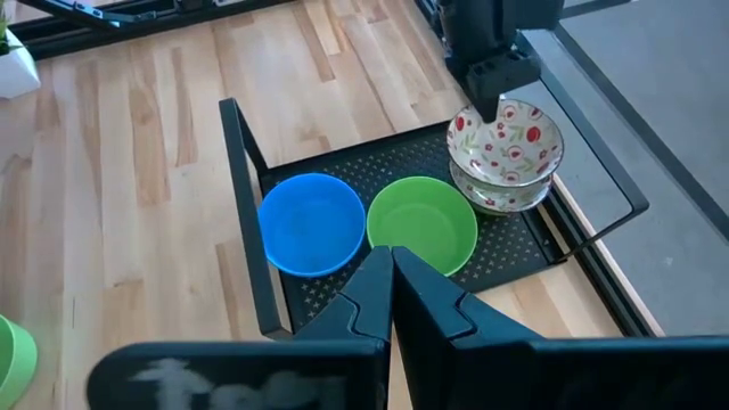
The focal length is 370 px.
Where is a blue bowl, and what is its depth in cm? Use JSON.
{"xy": [312, 218], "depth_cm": 45.1}
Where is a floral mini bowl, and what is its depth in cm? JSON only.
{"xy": [507, 152], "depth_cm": 43.6}
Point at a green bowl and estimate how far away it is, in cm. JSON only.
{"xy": [422, 216], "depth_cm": 45.1}
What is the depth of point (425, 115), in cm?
53.7
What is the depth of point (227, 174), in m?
0.496
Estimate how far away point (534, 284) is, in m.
0.423
